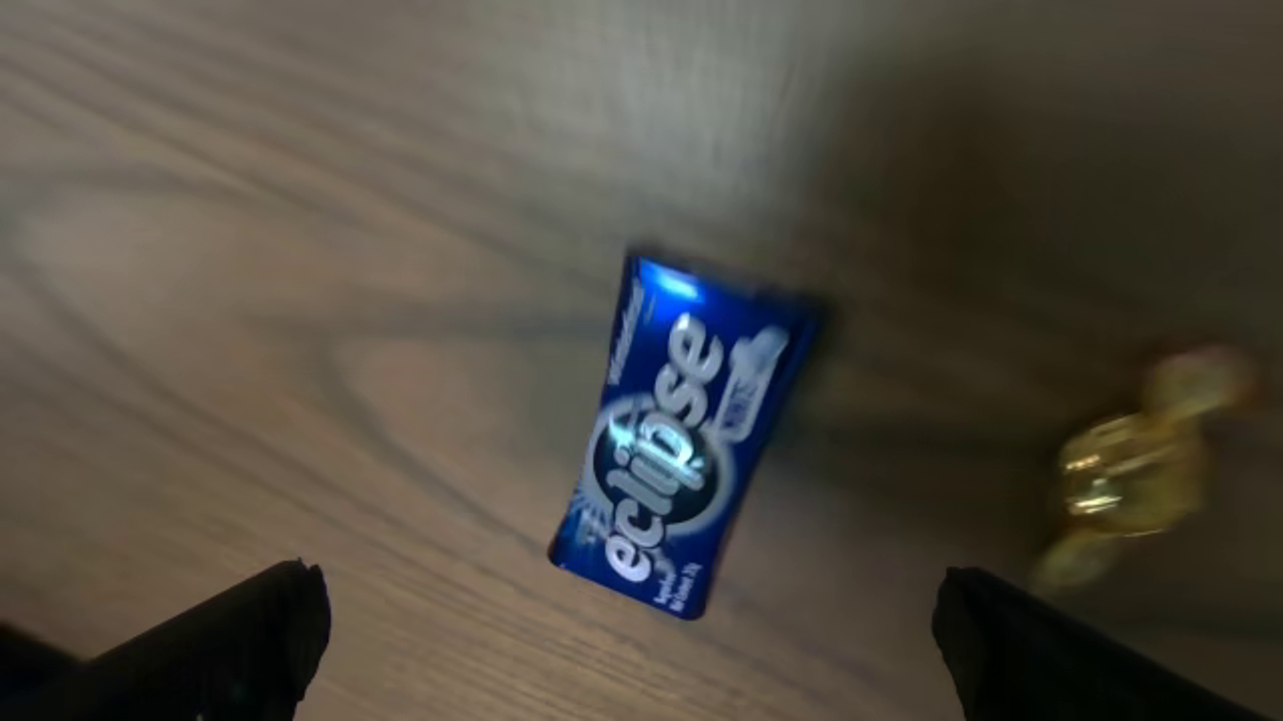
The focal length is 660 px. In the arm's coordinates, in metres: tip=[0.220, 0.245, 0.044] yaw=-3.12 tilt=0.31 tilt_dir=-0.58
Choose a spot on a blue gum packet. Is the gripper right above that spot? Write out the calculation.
Blue gum packet: pixel (686, 459)
Going straight down, the gripper lands at: (687, 465)
Error right in the image ≈ 0.000 m
Error up in the image ≈ 0.001 m
Image right, in the arm's axes = (cos(yaw), sin(yaw)) = (cos(-3.12), sin(-3.12)) = (-1.000, -0.022)
Image up, in the arm's axes = (-sin(yaw), cos(yaw)) = (0.022, -1.000)
Move = error right × image right + error up × image up = 0.000 × (-1.000, -0.022) + 0.001 × (0.022, -1.000) = (0.000, -0.001) m
Target = tip + move = (0.220, 0.245) + (0.000, -0.001) = (0.220, 0.244) m
Distance to move = √(0.000² + (-0.001)²) = 0.001 m
Lined up (within 0.02 m)? 0.001 < 0.02, so yes
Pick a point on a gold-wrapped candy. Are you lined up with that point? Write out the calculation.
Gold-wrapped candy: pixel (1127, 459)
Going straight down, the gripper lands at: (687, 465)
Error right in the image ≈ 0.082 m
Error up in the image ≈ 0.006 m
Image right, in the arm's axes = (cos(yaw), sin(yaw)) = (cos(-3.12), sin(-3.12)) = (-1.000, -0.022)
Image up, in the arm's axes = (-sin(yaw), cos(yaw)) = (0.022, -1.000)
Move = error right × image right + error up × image up = 0.082 × (-1.000, -0.022) + 0.006 × (0.022, -1.000) = (-0.082, -0.008) m
Target = tip + move = (0.220, 0.245) + (-0.082, -0.008) = (0.138, 0.237) m
Distance to move = √((-0.082)² + (-0.008)²) = 0.082 m
Lined up (within 0.02 m)? 0.082 ≥ 0.02, so no
